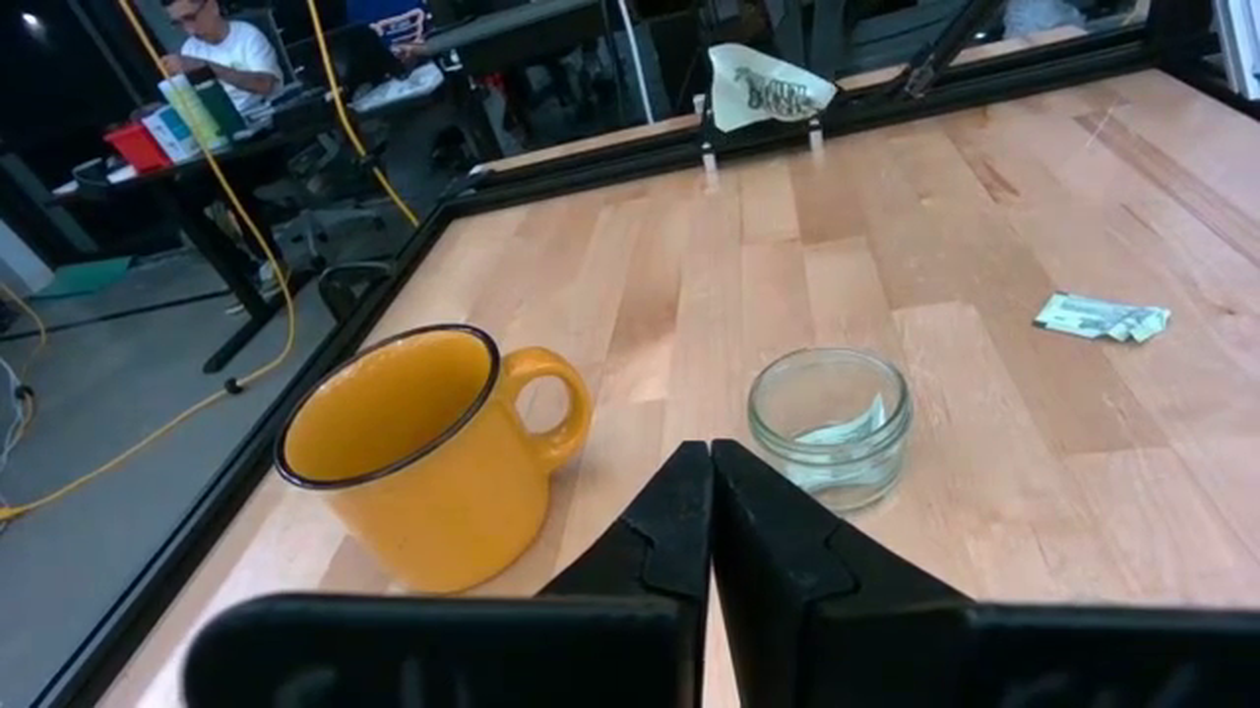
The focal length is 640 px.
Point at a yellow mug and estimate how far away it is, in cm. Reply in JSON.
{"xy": [400, 413], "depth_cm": 35.0}
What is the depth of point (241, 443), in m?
0.465
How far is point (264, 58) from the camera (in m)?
2.457
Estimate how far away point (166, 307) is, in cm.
351.4
